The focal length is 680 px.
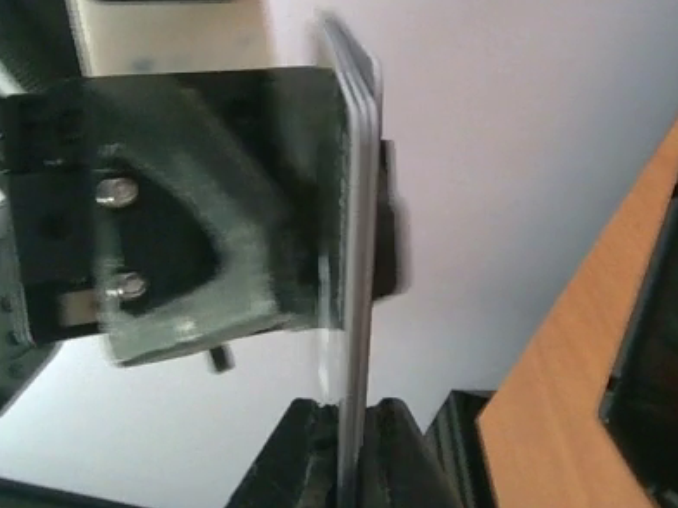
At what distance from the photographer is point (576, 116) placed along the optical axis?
1.672 ft

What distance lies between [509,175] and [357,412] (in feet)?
1.60

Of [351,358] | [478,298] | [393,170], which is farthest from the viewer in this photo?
[478,298]

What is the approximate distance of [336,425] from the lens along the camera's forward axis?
3.20 inches

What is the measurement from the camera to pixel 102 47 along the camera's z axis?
0.16 metres

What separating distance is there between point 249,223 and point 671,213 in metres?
0.23

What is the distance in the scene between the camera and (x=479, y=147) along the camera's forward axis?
1.725 feet

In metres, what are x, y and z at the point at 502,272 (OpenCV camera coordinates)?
(0.143, 0.015, 0.596)

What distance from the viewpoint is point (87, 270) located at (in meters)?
0.17

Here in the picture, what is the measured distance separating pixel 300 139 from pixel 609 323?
0.35 metres

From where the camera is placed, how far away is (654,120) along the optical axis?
20.07 inches

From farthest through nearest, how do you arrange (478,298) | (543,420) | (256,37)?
(478,298), (543,420), (256,37)

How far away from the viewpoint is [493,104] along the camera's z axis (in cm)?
50.4

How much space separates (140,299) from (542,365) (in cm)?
41.1

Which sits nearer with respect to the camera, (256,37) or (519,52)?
(256,37)

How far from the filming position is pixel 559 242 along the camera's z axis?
0.58 meters

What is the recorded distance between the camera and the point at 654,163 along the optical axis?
0.44m

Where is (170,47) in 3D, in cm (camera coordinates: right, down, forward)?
(-4.3, -5.3, 16.9)

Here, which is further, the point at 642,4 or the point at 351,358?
the point at 642,4

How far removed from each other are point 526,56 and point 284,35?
0.580ft

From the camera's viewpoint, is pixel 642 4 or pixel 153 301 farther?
pixel 642 4

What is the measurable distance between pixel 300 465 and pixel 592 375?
16.22 inches

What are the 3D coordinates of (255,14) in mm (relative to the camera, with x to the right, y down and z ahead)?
(-22, -63, 173)
